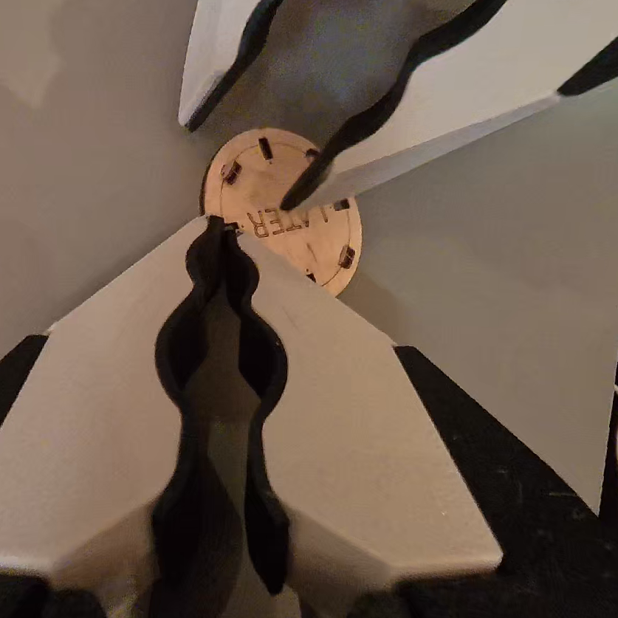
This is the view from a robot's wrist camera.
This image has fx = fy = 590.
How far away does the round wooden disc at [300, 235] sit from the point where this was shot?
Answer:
Approx. 17 cm.
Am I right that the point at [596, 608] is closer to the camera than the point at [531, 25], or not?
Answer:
Yes.
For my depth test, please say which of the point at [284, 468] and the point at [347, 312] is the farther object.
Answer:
The point at [347, 312].
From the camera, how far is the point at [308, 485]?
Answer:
Approx. 7 cm.
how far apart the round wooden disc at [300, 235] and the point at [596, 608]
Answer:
Approx. 12 cm.
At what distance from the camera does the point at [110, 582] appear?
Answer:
Approx. 7 cm.
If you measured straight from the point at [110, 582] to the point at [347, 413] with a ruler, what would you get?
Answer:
Approx. 4 cm.
